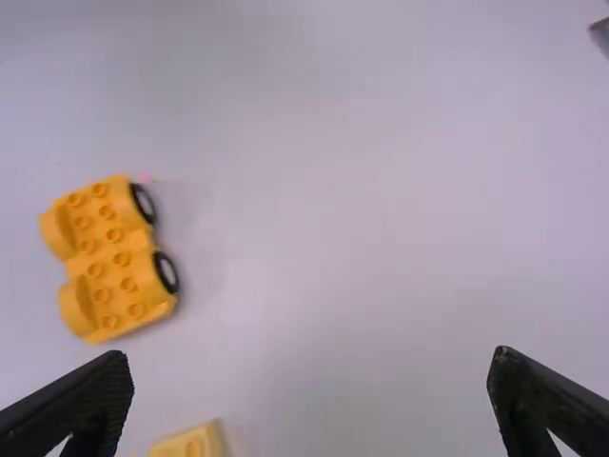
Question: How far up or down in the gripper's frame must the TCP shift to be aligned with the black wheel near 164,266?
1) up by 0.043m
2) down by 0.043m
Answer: 2) down by 0.043m

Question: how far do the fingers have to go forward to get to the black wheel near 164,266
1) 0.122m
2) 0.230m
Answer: 1) 0.122m

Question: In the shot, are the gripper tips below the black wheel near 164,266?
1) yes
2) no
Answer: 1) yes

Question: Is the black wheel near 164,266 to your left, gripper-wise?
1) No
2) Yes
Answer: 2) Yes

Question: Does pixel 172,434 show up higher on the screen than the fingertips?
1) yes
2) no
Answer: 2) no

